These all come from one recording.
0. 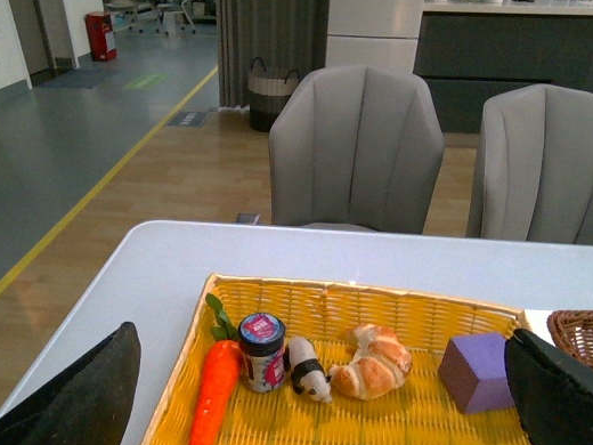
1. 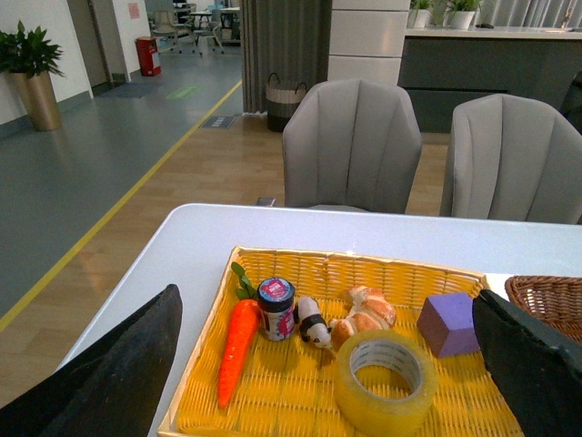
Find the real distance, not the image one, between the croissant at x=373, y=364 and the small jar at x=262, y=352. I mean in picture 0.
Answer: Straight line: 0.12m.
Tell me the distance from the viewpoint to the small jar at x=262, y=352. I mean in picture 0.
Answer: About 0.45m.
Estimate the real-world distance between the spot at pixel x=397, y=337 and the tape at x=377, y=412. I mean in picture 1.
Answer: Around 0.10m, point to point.
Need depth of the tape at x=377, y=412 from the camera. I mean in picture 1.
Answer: Looks like 0.37m.
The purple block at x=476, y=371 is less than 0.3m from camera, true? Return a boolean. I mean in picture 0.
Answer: false
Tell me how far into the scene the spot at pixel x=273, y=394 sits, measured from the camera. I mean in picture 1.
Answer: I'd estimate 0.43m.
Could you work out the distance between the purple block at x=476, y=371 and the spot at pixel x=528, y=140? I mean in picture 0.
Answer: I get 0.72m.
